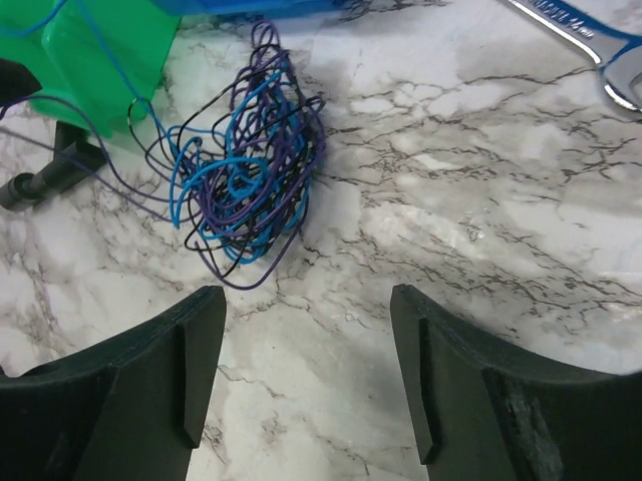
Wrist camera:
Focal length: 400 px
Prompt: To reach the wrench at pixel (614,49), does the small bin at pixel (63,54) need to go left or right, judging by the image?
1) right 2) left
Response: 1) right

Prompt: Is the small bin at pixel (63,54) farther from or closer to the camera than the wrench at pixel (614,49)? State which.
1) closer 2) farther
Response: 2) farther

